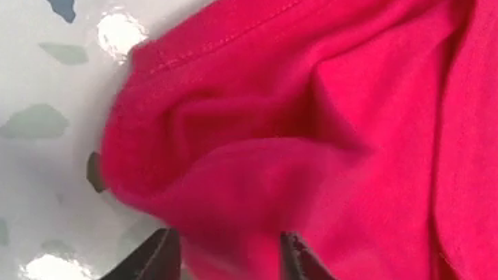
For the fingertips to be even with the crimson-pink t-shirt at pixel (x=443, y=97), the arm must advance 8.6 cm.
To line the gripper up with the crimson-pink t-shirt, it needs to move 8.8 cm to the right.
